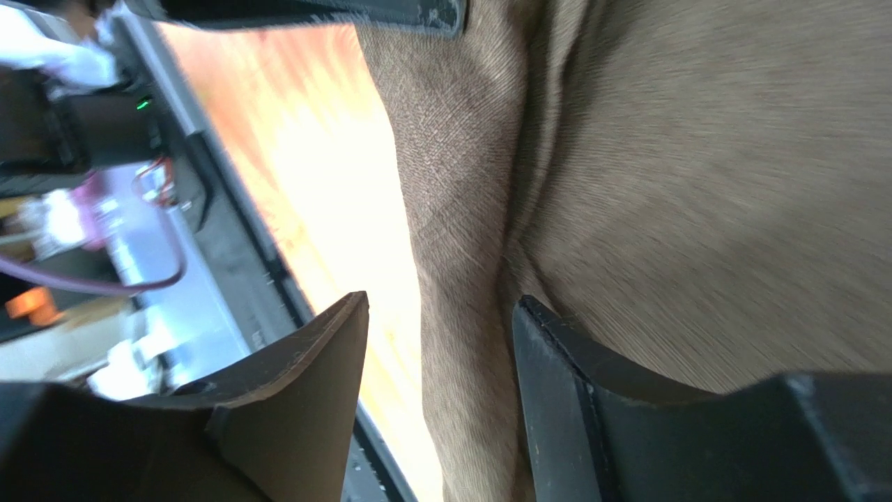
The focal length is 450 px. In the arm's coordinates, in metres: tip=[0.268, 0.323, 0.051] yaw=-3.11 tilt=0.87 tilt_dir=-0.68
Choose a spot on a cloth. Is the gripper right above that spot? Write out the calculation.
Cloth: pixel (645, 145)
Spot straight below the gripper: (482, 278)
Error right in the image ~ 0.048 m
Error up in the image ~ 0.052 m
Image right, in the arm's axes = (cos(yaw), sin(yaw)) = (cos(-3.11), sin(-3.11)) = (-1.000, -0.032)
Image up, in the arm's axes = (-sin(yaw), cos(yaw)) = (0.032, -1.000)
Move = error right * image right + error up * image up = 0.048 * (-1.000, -0.032) + 0.052 * (0.032, -1.000) = (-0.046, -0.054) m
New position = tip + move = (0.268, 0.323) + (-0.046, -0.054) = (0.222, 0.269) m
Length of the move = sqrt((-0.046)**2 + (-0.054)**2) = 0.071 m
Lined up (within 0.02 m)? 0.071 >= 0.02, so no
